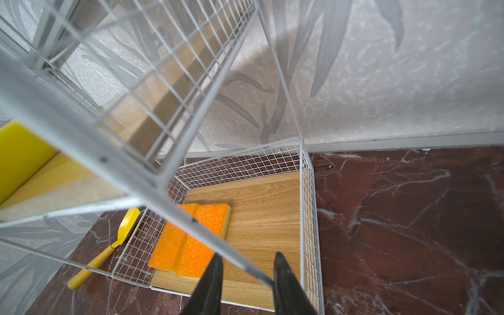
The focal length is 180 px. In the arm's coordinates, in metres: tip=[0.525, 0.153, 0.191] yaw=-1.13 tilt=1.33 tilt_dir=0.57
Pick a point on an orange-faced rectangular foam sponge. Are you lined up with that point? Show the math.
Orange-faced rectangular foam sponge: at (165, 257)
Going straight down, the gripper lands at: (243, 260)
Gap right in the picture ≈ -0.232 m
Gap up in the picture ≈ 0.090 m
Picture right, in the arm's axes = (cos(yaw), sin(yaw)) = (cos(-1.13), sin(-1.13)) = (0.427, -0.904)
Picture up, in the arm's axes = (-sin(yaw), cos(yaw)) = (0.904, 0.427)
Move = gap right × picture right + gap up × picture up = -0.232 × (0.427, -0.904) + 0.090 × (0.904, 0.427) = (-0.018, 0.248) m
New position = tip + move = (0.525, 0.153) + (-0.018, 0.248) = (0.507, 0.401) m
Length of the move = √((-0.018)² + 0.248²) = 0.249 m
Lined up (within 0.02 m)? 0.249 ≥ 0.02, so no
